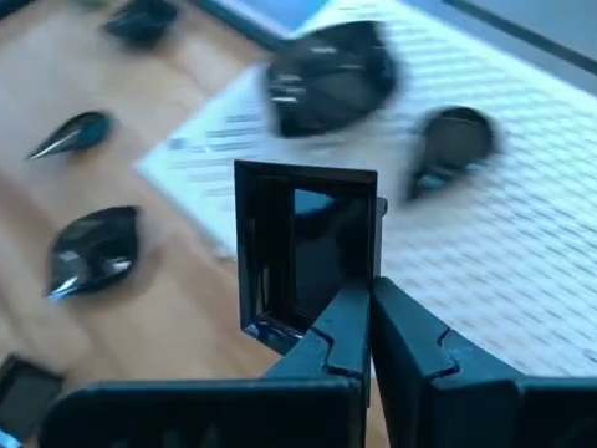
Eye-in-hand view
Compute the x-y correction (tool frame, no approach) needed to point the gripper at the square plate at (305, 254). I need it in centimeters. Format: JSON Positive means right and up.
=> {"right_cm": -1.9, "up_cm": 0.3}
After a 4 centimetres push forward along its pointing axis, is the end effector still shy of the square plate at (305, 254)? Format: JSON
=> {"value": false}
